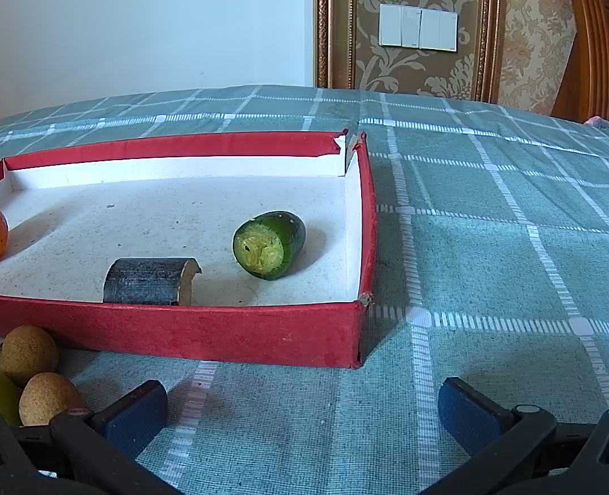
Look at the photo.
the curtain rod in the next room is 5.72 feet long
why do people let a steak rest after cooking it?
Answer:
resting helps the meat hold on to its juices, so less runs out when you slice it.
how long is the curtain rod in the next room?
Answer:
5.72 feet
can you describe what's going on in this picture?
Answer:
a shallow box with red sides and a white inside sits on a teal checked tablecloth, holding a cut green vegetable or fruit and a dark curved piece. a few round brownish fruits are next to the box at the lower left, and two gripper fingers show at the bottom. behind the table there's a pale wall and some patterned wallpaper with a gold-brown trim.
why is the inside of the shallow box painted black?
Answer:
it isn't black, the inside of the box is white.
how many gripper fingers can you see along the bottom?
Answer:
two
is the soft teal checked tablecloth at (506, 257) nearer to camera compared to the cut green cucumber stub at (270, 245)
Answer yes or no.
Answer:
No.
